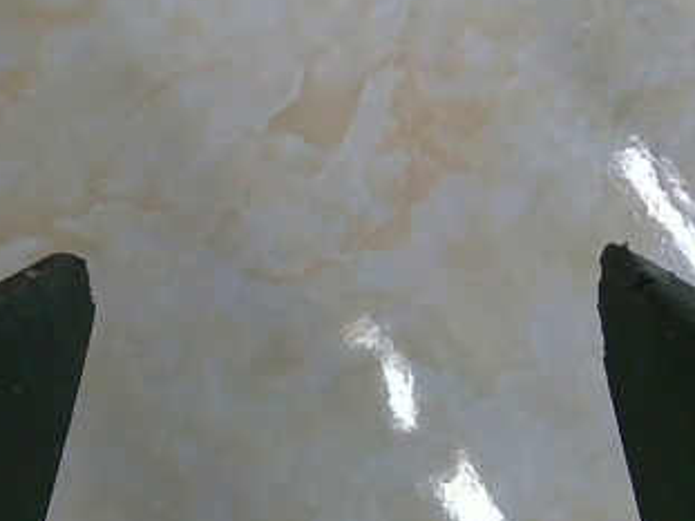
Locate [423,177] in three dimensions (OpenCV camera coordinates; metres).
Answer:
(0.030, -0.033, 0.342)

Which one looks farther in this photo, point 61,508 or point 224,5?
point 224,5

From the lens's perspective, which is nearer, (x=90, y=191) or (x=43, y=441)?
(x=43, y=441)

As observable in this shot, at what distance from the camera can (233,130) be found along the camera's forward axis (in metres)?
0.344

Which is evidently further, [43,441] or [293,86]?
[293,86]

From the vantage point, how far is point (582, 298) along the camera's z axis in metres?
0.336

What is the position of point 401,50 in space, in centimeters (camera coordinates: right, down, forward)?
(2.2, -8.5, 34.8)

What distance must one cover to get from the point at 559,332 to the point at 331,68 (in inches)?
5.34

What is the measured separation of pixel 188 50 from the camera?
34.8 centimetres

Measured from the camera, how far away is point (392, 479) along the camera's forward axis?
0.328 metres

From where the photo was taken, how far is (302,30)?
13.75 inches

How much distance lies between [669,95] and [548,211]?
0.070m

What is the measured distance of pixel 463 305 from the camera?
13.21 inches

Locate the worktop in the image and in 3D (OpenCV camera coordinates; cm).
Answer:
(280, 72), at (-2.7, -7.6, 34.7)

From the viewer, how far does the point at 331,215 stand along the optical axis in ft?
1.115

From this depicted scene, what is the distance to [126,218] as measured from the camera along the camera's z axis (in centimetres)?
33.9

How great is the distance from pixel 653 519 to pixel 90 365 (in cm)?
24.9

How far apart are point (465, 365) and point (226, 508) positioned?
0.102 meters
